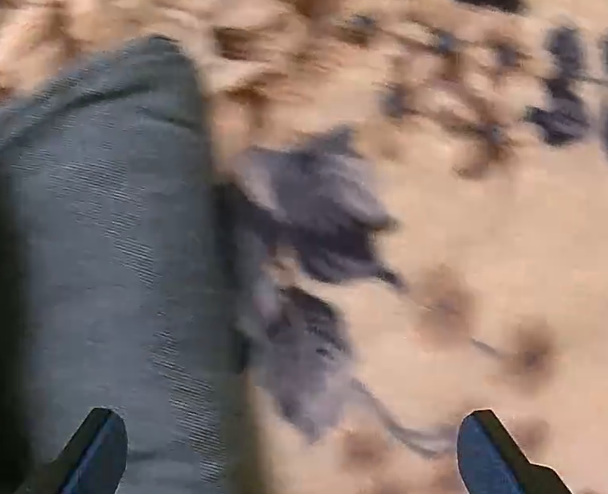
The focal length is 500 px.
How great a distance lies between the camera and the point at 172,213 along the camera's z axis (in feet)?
0.54

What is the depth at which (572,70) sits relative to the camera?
0.15 meters

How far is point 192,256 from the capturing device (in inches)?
6.45

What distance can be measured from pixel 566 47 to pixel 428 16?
0.05 metres

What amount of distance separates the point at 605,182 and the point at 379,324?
95 millimetres

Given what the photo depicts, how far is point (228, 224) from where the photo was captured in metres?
0.17

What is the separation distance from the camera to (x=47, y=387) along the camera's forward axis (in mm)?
163

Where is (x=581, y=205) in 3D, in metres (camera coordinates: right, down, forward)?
(0.094, -0.015, 0.151)

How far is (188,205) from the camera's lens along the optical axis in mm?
165

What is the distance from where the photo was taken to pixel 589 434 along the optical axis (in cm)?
14.3

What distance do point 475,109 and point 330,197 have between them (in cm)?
6.0

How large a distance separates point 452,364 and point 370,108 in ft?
0.30

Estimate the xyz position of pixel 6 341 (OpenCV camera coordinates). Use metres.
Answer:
(-0.118, 0.036, 0.169)

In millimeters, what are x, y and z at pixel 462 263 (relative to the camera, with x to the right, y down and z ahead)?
(52, 5, 158)

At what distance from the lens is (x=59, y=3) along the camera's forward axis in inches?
7.83

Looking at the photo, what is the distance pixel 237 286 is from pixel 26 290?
0.08 meters

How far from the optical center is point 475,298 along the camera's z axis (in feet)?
0.51

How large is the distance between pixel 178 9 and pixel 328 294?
131mm
